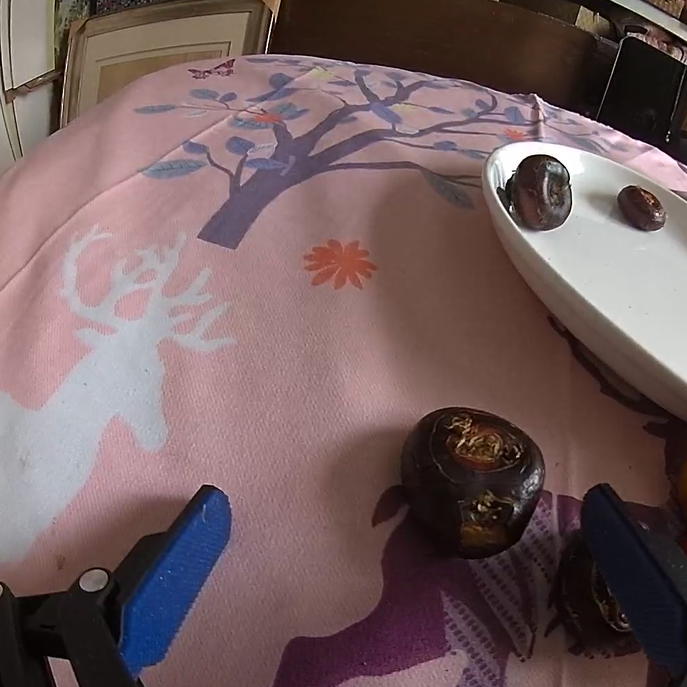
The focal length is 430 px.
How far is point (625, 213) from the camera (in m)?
0.27
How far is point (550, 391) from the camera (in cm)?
16.1
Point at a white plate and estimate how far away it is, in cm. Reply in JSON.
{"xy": [678, 309], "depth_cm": 21.6}
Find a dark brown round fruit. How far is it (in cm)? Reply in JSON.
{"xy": [474, 475], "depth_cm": 11.0}
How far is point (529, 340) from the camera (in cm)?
17.6
